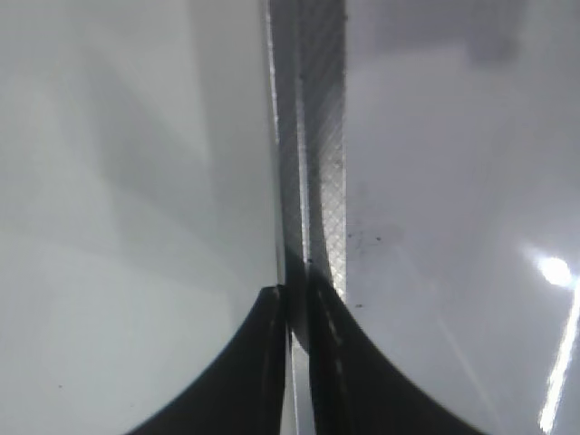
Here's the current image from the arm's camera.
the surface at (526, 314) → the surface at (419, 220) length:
0.057 m.
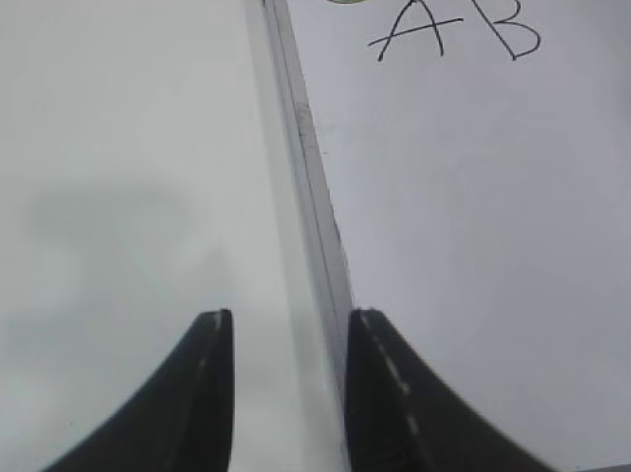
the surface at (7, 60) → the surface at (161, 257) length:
0.254 m.
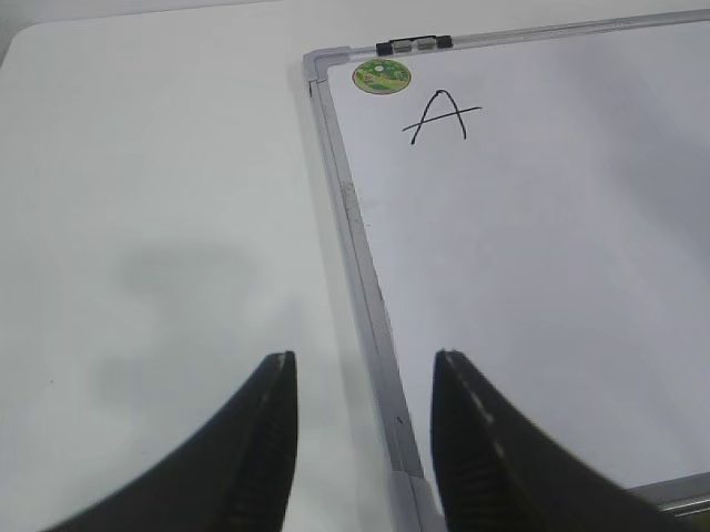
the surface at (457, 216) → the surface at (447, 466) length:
0.389 m.
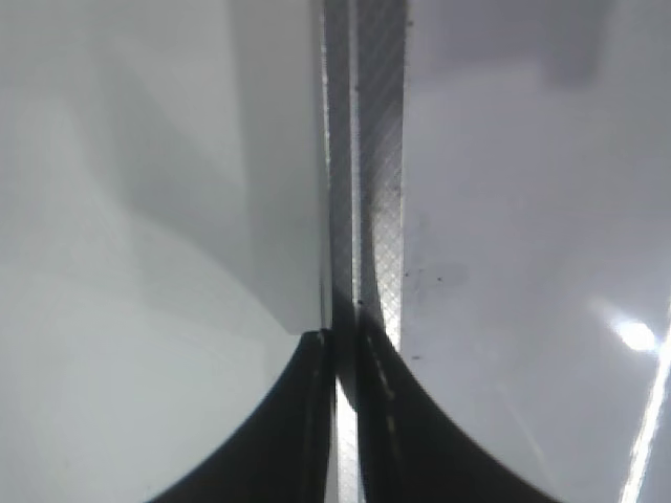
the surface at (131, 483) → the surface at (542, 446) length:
0.127 m.
